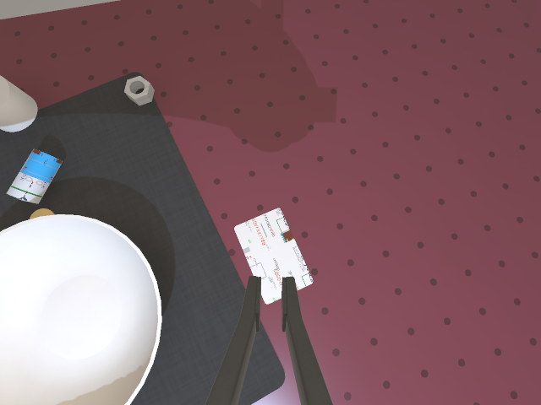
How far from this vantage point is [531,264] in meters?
0.29

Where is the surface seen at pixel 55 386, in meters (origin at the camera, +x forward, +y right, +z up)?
(0.243, -0.191, -0.164)

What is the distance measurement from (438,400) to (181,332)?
0.26 meters

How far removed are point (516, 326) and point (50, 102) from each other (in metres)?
0.56

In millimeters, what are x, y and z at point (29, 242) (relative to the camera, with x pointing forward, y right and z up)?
(250, -220, -37)

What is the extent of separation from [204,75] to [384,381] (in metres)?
0.38

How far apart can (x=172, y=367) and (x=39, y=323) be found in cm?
13.2

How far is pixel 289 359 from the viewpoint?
0.27 meters

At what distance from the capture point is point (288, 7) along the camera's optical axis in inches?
13.86

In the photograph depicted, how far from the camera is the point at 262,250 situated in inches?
11.25

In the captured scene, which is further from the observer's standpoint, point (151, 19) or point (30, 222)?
point (151, 19)

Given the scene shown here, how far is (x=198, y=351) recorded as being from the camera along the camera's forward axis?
0.862ft

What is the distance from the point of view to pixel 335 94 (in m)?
0.33

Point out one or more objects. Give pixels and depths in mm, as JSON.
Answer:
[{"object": "battery", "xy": [35, 177], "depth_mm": 270}, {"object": "card", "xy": [272, 253], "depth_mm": 285}, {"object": "bowl", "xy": [74, 313], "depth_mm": 263}, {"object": "cylinder", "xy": [15, 107], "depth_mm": 283}, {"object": "nut", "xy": [136, 86], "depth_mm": 313}]

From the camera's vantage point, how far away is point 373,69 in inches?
13.25

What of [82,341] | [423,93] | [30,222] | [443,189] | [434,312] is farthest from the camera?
[423,93]

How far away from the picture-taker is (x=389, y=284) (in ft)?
0.93

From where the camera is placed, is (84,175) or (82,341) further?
(84,175)
